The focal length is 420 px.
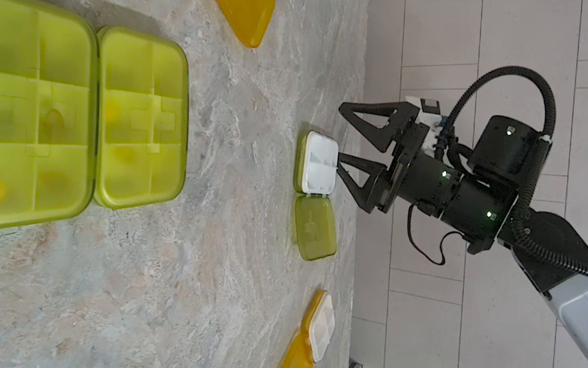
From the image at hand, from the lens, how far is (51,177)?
0.19 meters

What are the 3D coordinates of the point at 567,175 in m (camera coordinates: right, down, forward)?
(0.382, -0.013, 0.596)

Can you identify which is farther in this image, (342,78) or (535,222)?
(342,78)

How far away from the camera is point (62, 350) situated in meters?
0.23

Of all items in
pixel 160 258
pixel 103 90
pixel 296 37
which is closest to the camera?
pixel 103 90

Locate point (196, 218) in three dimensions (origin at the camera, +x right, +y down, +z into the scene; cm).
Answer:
(-7.5, 2.4, 32.1)

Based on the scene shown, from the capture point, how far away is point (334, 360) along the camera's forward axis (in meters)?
0.64

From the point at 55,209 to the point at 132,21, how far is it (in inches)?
4.55

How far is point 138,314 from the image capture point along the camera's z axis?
277mm

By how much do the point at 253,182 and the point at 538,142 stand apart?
326 millimetres

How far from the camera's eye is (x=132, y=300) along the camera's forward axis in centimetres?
27.2

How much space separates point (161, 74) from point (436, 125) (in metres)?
0.42

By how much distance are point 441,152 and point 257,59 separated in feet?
0.91

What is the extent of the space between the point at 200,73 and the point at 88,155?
12.1cm

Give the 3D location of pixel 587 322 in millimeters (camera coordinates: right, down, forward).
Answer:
(286, 125, 425)

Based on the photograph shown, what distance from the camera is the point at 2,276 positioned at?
19.7cm

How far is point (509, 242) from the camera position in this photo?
0.47m

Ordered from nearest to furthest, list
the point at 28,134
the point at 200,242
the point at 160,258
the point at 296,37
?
the point at 28,134
the point at 160,258
the point at 200,242
the point at 296,37

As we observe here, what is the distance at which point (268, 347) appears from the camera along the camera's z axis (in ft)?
1.46

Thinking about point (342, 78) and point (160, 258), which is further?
point (342, 78)

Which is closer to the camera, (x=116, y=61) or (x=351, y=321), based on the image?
(x=116, y=61)

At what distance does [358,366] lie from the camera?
758 millimetres

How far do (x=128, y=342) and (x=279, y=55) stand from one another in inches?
10.55
